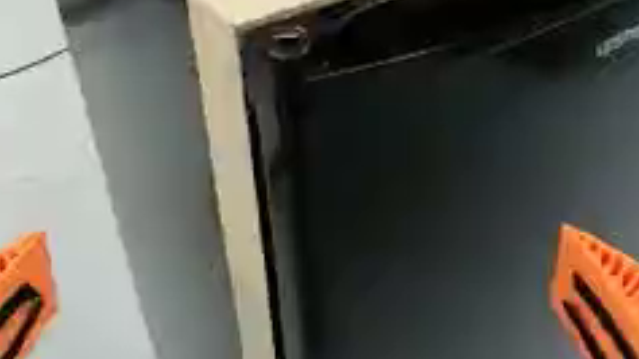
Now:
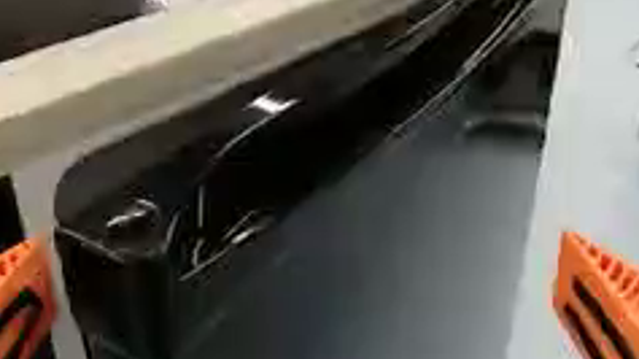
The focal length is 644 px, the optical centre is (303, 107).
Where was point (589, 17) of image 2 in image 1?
out of view
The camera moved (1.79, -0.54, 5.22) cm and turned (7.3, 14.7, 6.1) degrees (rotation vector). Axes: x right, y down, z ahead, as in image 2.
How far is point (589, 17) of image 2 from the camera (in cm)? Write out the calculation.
Match in image 1: out of view, so can't triangulate
Estimated depth ≈ 273.1 cm
